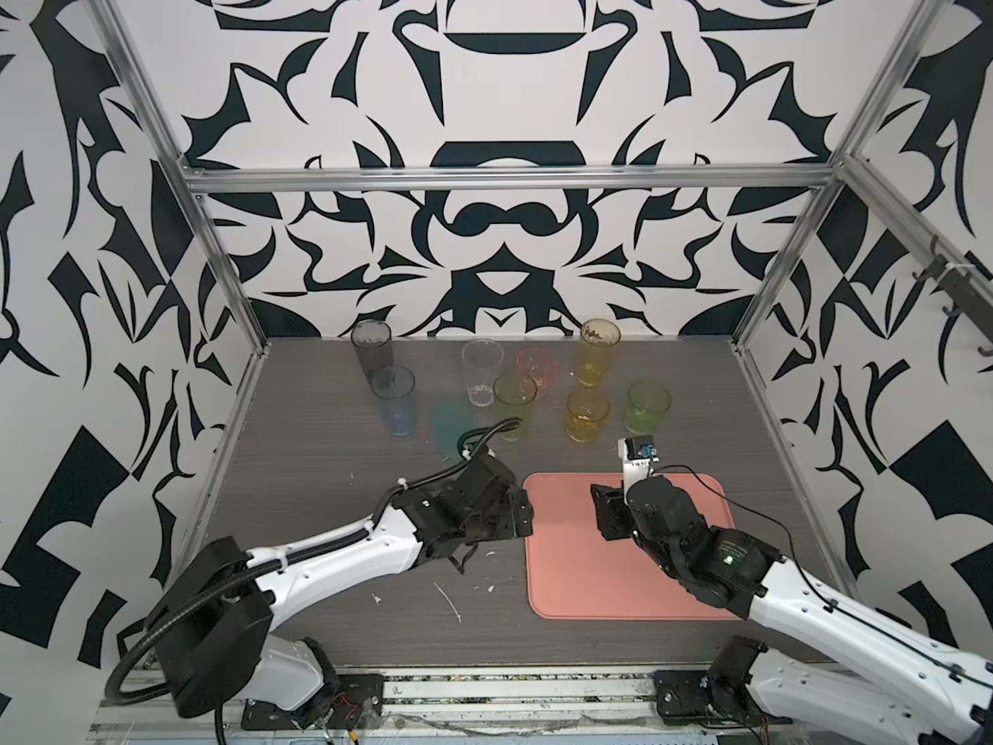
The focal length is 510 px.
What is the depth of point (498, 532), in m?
0.737
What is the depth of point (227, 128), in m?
0.905
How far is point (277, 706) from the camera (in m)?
0.611
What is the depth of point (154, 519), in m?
0.912
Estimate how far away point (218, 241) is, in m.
1.055
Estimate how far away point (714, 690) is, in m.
0.668
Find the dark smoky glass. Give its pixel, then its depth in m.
(372, 340), 1.117 m
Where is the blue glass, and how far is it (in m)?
(397, 394), 0.954 m
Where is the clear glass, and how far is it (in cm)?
(482, 359), 103.1 cm
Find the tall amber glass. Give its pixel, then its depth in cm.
(596, 345), 104.6 cm
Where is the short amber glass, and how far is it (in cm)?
(583, 423), 108.5 cm
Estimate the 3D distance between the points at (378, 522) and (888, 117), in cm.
104.0
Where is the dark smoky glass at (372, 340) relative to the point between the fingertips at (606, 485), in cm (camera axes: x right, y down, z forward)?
-43.4, -26.1, 31.3
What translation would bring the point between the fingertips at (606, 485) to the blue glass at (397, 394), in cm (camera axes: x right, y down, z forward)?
-35.3, -14.4, 15.0
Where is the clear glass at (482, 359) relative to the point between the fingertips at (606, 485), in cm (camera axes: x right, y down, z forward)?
-19.4, -21.4, 22.7
